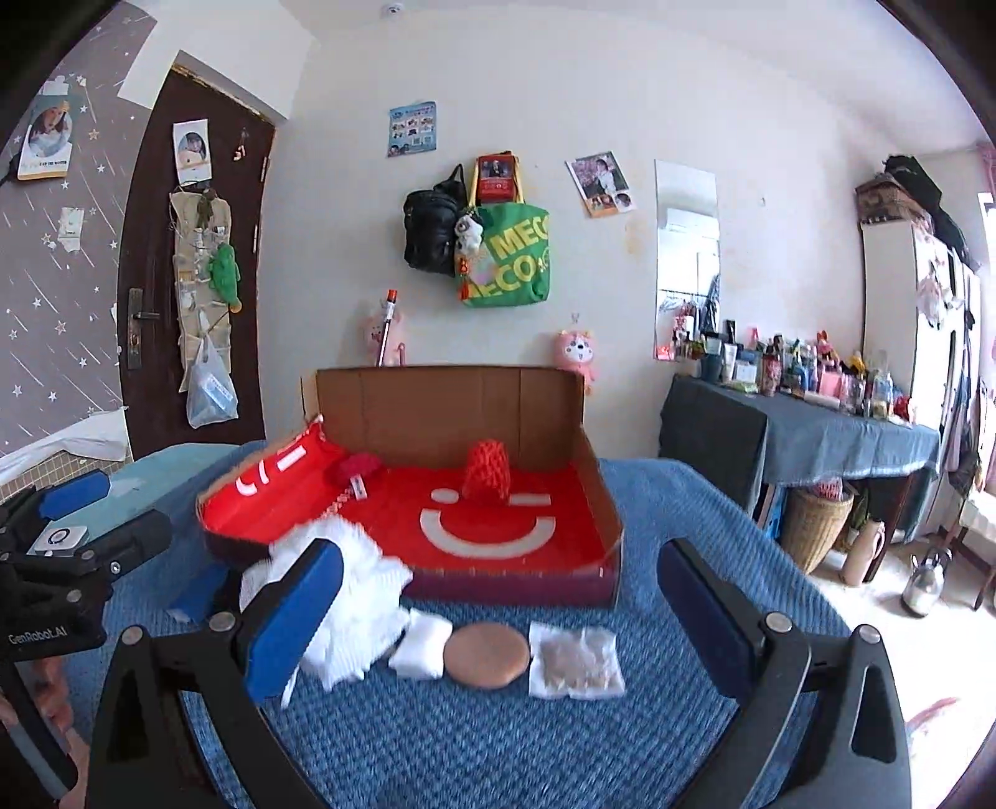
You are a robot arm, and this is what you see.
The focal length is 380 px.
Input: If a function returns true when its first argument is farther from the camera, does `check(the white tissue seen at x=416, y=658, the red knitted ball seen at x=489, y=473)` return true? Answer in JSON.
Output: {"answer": "no"}
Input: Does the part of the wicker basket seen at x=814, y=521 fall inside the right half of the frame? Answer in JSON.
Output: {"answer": "yes"}
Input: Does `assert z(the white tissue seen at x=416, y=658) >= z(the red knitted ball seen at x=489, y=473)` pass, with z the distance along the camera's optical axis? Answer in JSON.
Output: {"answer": "no"}
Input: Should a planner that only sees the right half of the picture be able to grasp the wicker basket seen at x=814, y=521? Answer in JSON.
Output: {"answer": "yes"}
